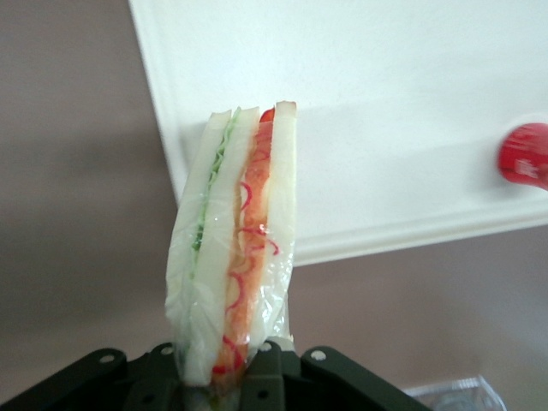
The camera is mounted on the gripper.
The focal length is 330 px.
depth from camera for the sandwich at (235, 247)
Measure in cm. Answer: About 11.0 centimetres.
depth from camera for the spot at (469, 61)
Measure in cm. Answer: About 25.3 centimetres.
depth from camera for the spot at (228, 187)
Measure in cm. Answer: About 12.6 centimetres.
